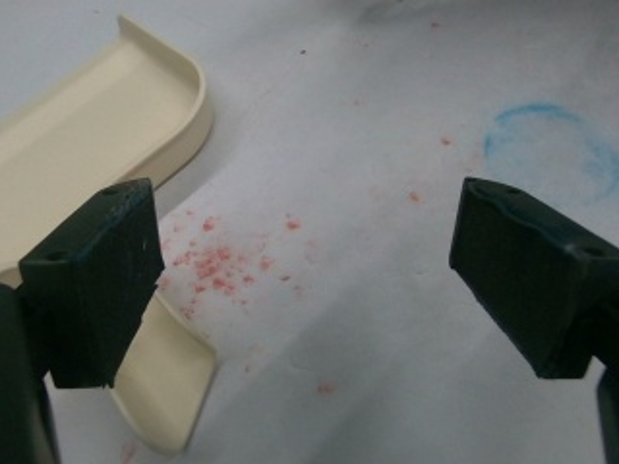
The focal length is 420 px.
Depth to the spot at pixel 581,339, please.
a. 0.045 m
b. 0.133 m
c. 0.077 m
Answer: c. 0.077 m
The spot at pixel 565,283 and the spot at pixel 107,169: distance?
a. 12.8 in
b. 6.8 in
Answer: b. 6.8 in
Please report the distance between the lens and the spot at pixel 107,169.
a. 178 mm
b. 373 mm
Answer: a. 178 mm
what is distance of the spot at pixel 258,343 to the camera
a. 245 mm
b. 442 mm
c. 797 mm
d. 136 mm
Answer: d. 136 mm
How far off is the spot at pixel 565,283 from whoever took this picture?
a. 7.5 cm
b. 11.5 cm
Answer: a. 7.5 cm
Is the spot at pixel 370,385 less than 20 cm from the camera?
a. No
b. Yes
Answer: b. Yes
